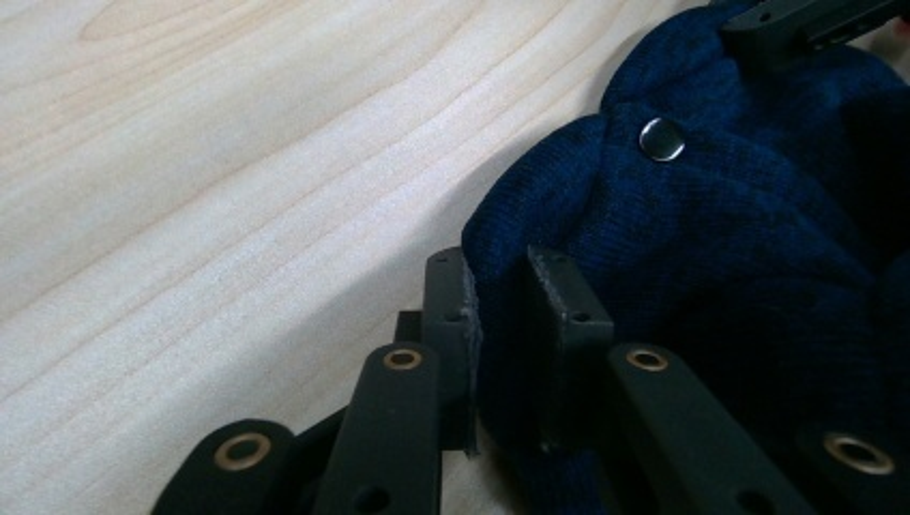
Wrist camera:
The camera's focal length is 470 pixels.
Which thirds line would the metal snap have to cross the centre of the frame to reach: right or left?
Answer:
Left
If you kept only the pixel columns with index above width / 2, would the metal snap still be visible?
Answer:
Yes
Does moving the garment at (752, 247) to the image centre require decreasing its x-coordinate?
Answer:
Yes
